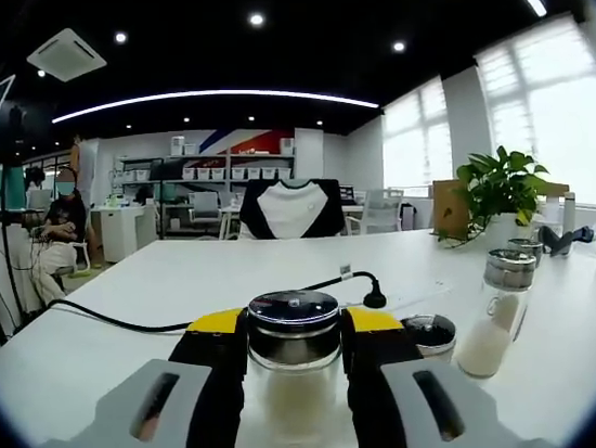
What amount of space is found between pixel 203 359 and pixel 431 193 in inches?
132.11

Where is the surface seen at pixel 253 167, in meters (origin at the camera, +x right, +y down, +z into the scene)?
(-0.971, -1.208, 4.739)

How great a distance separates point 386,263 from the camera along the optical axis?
0.56 m

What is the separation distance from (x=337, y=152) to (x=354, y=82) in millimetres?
2015

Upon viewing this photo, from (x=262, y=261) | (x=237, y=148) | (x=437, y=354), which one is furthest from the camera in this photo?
(x=237, y=148)

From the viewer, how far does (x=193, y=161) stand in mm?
4540

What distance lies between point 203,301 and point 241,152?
4.93 meters

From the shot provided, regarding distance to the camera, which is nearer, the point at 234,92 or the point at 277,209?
the point at 277,209

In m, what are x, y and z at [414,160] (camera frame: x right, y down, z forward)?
(1.807, -0.964, 3.094)

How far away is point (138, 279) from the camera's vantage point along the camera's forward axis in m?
0.38

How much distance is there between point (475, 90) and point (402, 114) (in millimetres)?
1598

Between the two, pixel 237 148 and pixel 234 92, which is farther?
pixel 237 148

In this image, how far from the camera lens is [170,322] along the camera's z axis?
25.6cm

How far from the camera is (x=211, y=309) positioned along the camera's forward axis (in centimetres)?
31.2

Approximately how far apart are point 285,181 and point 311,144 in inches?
165.25

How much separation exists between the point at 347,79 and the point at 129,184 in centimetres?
502.4

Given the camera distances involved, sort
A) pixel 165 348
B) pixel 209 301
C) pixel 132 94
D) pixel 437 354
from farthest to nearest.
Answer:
pixel 132 94 → pixel 209 301 → pixel 165 348 → pixel 437 354

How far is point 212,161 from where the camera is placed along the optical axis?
4635mm

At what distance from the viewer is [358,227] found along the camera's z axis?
2.42 metres

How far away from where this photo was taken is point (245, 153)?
185.88 inches

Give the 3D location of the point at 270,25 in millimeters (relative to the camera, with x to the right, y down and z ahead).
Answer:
(-323, -2300, 1893)

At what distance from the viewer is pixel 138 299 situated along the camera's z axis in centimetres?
29.8

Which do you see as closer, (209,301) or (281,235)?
(209,301)
